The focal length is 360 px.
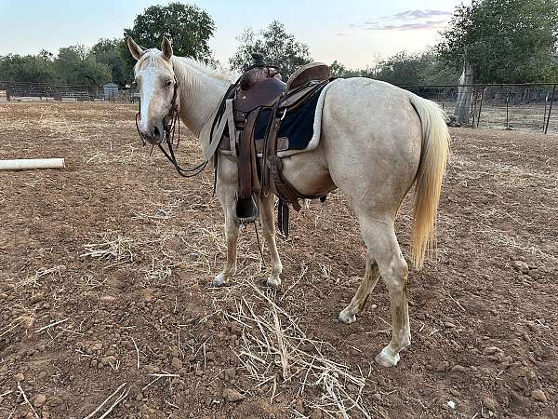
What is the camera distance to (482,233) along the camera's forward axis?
4.23m

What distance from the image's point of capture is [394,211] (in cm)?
217

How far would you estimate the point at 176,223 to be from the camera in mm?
4453

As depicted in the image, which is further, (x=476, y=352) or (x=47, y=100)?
(x=47, y=100)

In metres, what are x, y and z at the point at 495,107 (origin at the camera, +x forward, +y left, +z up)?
(21.59, -12.96, 6.10)

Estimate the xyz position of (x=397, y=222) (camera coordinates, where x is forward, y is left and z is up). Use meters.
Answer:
(4.59, -1.51, -0.16)

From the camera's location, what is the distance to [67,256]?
3.54 m

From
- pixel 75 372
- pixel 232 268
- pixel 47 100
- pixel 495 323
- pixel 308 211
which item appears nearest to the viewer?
pixel 75 372

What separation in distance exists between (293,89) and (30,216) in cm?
383

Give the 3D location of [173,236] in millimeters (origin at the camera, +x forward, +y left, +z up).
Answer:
(4086, 1197, -311)

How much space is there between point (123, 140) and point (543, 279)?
9.54 m

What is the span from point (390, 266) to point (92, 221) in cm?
368

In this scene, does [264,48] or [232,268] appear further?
[264,48]

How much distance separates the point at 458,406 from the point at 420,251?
915 millimetres

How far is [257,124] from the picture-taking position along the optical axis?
101 inches

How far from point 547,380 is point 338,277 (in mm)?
1645

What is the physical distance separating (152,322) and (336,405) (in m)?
1.42

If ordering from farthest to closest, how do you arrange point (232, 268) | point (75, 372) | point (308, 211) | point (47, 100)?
point (47, 100), point (308, 211), point (232, 268), point (75, 372)

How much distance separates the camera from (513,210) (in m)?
4.92

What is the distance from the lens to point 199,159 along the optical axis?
8.04 metres

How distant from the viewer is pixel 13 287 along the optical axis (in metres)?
3.02

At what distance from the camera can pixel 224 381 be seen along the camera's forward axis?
7.06 ft
